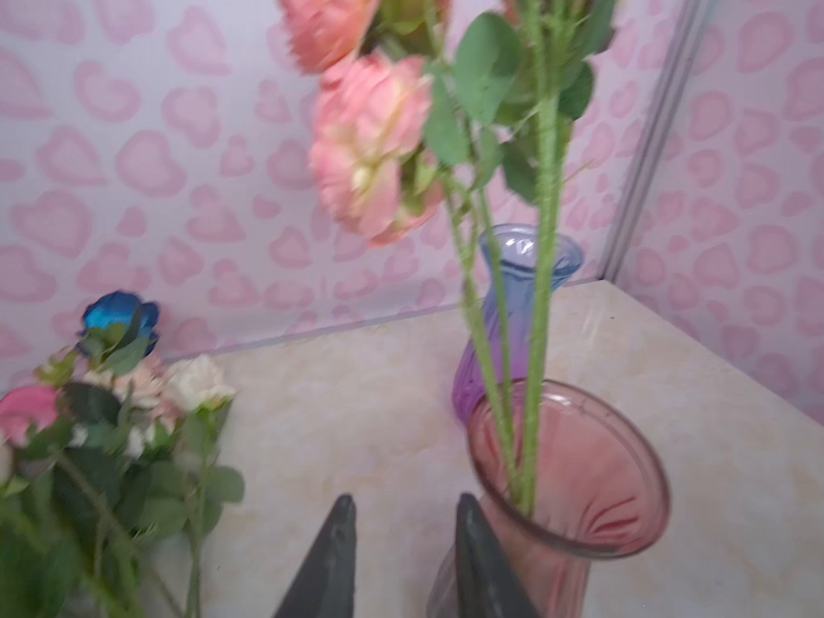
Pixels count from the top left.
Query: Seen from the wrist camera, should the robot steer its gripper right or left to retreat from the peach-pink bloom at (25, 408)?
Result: right
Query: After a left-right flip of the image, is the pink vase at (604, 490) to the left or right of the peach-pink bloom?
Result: left
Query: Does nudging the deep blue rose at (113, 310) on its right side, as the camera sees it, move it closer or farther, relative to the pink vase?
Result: farther
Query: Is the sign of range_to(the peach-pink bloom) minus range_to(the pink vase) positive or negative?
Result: positive
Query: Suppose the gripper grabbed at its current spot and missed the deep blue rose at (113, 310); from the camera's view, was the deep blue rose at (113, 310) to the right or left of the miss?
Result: left
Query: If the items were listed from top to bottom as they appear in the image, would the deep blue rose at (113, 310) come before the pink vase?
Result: yes
